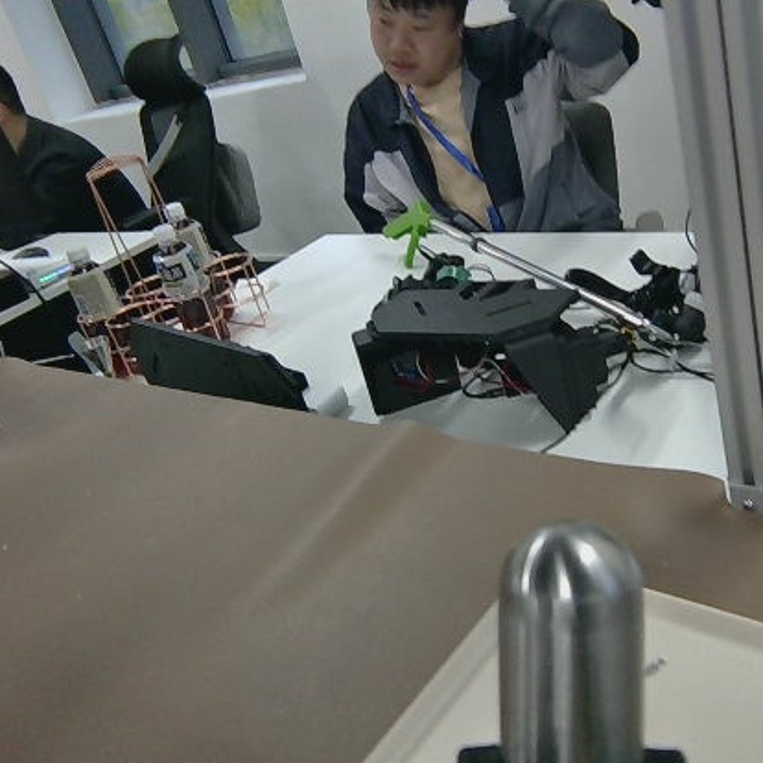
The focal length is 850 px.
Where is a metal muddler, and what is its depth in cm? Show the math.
Position in the image: (572, 583)
Endpoints: (500, 649), (642, 649)
Size in the image = 642 − 500 = 142 px
Actual size ≈ 2.1 cm
Depth = focal length × actual size / size in the image = 850 × 2.1 / 142 = 12.6 cm
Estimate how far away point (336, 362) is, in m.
1.14
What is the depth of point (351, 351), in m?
1.16
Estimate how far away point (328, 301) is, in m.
1.32
